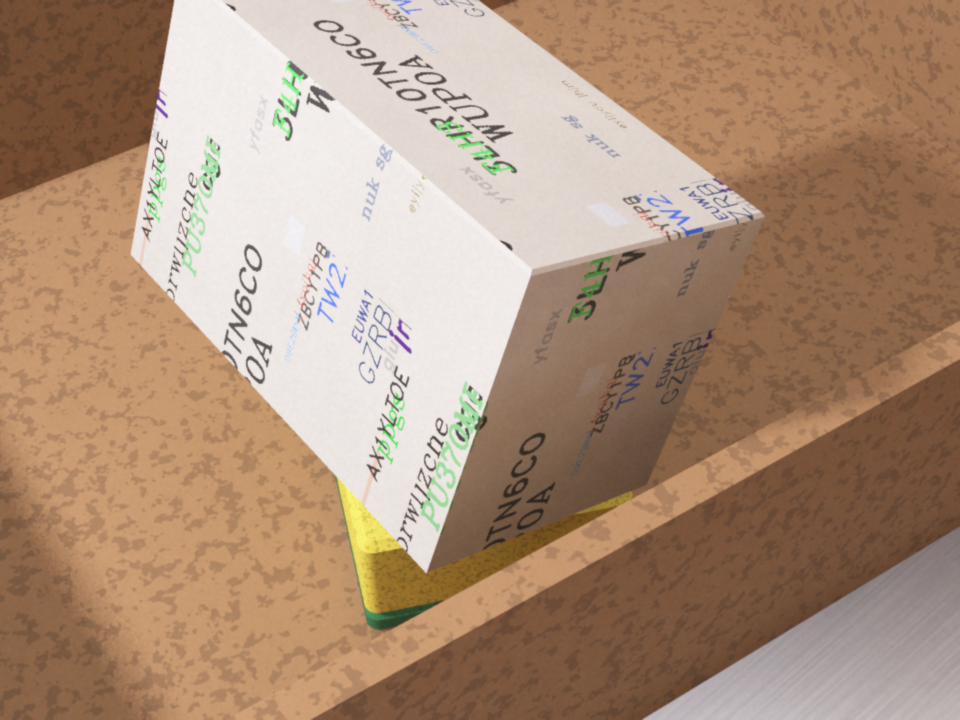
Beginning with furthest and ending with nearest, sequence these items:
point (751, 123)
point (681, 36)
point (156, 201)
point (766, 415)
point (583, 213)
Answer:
point (681, 36), point (751, 123), point (766, 415), point (156, 201), point (583, 213)

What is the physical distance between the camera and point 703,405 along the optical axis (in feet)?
1.39

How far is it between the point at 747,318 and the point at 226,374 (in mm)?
147

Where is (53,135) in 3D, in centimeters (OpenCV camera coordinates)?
(-13.0, -6.9, 48.2)

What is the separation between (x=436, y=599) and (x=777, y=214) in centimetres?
17.6

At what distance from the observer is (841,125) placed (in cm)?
50.6

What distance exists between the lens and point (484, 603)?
296 mm

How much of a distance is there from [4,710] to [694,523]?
16.7 cm

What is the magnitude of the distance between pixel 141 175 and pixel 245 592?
164mm

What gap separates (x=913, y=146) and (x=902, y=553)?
16.2cm

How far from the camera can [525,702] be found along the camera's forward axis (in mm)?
324

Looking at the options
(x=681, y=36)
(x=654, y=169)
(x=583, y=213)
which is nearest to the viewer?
(x=583, y=213)

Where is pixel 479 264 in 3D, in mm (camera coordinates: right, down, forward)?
(0, -17, 289)

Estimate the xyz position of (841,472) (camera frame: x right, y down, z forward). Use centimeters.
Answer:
(7.8, 2.4, 34.0)

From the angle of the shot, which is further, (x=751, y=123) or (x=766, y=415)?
(x=751, y=123)

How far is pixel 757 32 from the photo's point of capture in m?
0.54

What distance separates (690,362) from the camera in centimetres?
34.1

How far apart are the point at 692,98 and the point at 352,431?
0.23 m

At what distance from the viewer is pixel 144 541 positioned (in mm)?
396

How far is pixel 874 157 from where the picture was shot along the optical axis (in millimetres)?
495

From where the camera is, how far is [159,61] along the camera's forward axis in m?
0.49

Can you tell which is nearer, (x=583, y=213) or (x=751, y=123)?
(x=583, y=213)
